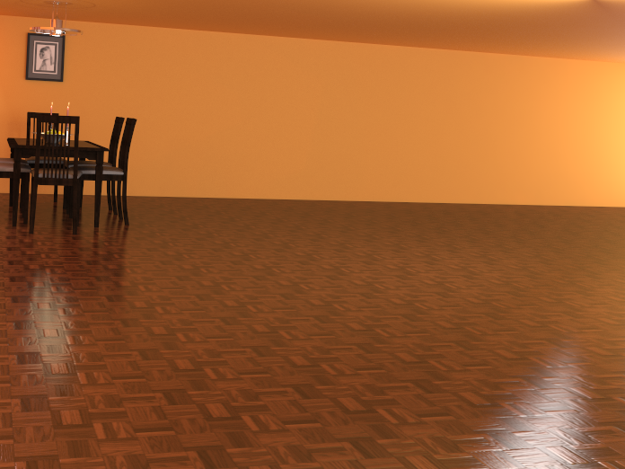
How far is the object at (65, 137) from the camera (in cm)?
620.1
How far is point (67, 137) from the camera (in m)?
5.945
